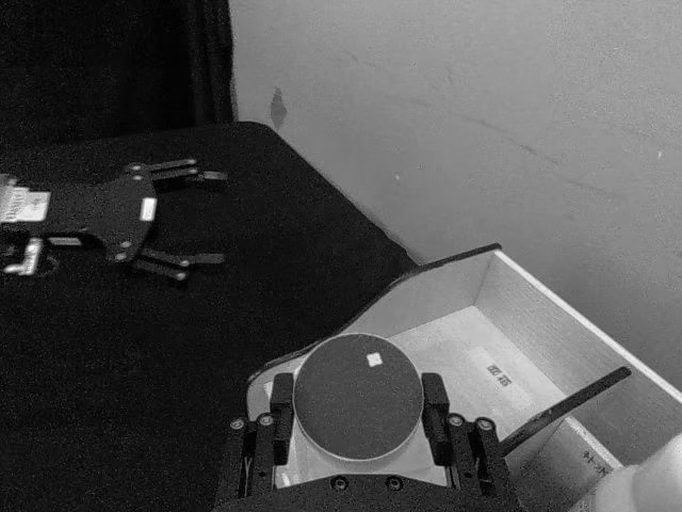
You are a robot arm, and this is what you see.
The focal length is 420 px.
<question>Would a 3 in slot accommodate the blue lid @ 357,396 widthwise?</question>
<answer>Yes</answer>
